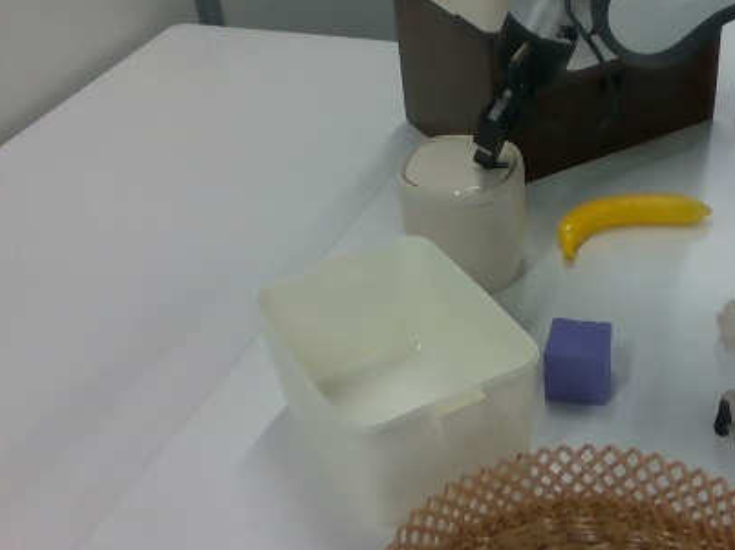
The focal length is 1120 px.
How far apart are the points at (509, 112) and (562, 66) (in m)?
0.071
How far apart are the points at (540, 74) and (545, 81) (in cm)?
1.2
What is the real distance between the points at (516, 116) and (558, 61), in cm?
7.9
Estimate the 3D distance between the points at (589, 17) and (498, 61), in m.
0.102
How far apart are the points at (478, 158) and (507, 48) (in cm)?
13.8
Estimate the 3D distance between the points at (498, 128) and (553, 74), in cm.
7.4
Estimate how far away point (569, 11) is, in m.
1.014
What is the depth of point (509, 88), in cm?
108.5
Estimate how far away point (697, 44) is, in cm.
91.4
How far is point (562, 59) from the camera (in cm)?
106.6
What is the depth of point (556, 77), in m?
1.084
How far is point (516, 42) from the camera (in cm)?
105.5
